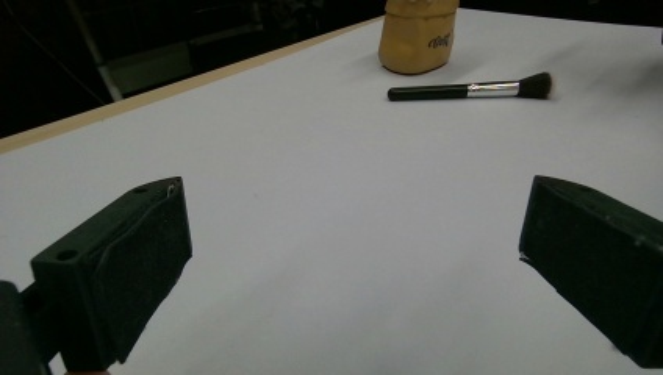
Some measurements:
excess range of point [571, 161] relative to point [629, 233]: 17.2 centimetres.
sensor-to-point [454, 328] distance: 14.5 centimetres.
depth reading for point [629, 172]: 22.0 centimetres.
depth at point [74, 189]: 24.7 centimetres.
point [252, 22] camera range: 146.5 centimetres.
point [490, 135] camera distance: 26.9 centimetres.
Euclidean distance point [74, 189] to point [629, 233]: 30.6 centimetres.
